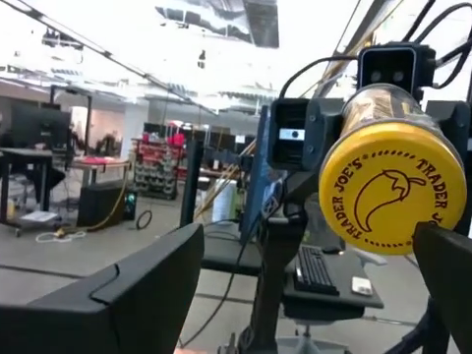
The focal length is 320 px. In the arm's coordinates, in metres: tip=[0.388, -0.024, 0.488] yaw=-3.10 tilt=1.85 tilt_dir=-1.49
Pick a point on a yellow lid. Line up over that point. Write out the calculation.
Yellow lid: at (390, 197)
Where the gripper would land: (310, 235)
Gap right in the picture ~ 0.024 m
Gap up in the picture ~ -0.005 m (measured in the arm's xy plane; from this camera angle, the point appears above the landing spot)
Picture right, in the arm's axes = (cos(yaw), sin(yaw)) = (cos(-3.10), sin(-3.10)) = (-0.999, -0.042)
Picture up, in the arm's axes = (-sin(yaw), cos(yaw)) = (0.042, -0.999)
Move = gap right * picture right + gap up * picture up = 0.024 * (-0.999, -0.042) + (-0.005) * (0.042, -0.999) = (-0.024, 0.004) m
New position = tip + move = (0.388, -0.024) + (-0.024, 0.004) = (0.364, -0.020) m
Length of the move = sqrt((-0.024)**2 + 0.004**2) = 0.024 m
Lined up before the move (within 0.02 m)? 0.024 >= 0.02, so no
